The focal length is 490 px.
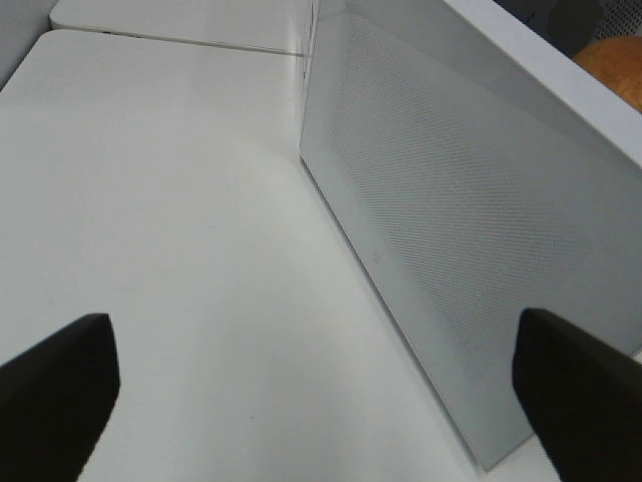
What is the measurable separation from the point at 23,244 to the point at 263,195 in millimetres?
212

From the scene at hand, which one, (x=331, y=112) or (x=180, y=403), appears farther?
(x=331, y=112)

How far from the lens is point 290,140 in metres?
0.558

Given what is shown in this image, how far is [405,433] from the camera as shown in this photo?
0.355 meters

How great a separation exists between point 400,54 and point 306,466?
0.279 m

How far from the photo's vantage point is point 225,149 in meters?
0.535

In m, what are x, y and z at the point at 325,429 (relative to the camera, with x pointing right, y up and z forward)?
(0.004, -0.148, 0.350)

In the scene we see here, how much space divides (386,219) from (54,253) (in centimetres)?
27.9

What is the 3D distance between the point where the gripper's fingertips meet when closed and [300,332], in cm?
28.4

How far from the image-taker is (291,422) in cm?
35.1

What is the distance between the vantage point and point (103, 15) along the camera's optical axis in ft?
2.235

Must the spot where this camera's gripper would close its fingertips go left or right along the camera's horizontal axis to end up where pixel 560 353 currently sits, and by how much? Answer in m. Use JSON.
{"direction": "right", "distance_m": 0.049}

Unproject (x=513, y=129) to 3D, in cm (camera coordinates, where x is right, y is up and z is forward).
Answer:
(9.8, 4.5, 25.1)

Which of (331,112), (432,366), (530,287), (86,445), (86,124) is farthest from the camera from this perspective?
(86,124)

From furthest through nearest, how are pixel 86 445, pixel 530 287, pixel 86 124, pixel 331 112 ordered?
pixel 86 124 → pixel 331 112 → pixel 530 287 → pixel 86 445

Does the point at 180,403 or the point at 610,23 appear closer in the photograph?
the point at 180,403

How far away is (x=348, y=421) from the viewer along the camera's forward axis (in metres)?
0.356

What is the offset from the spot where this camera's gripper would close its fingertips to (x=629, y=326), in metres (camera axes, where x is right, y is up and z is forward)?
(0.136, -0.015, 0.098)

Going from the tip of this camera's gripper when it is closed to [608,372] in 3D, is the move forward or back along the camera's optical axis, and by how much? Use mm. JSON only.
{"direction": "back", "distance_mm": 32}

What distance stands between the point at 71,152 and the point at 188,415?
0.993 feet

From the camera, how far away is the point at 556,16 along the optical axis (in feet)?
1.776

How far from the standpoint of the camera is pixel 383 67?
0.347 metres

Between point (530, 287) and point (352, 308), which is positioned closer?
point (530, 287)

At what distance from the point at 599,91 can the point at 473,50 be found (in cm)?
6.6

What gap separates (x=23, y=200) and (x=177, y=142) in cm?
15.5

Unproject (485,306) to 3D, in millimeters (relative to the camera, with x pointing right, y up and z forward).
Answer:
(102, -54, 307)

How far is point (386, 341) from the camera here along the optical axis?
0.402 meters
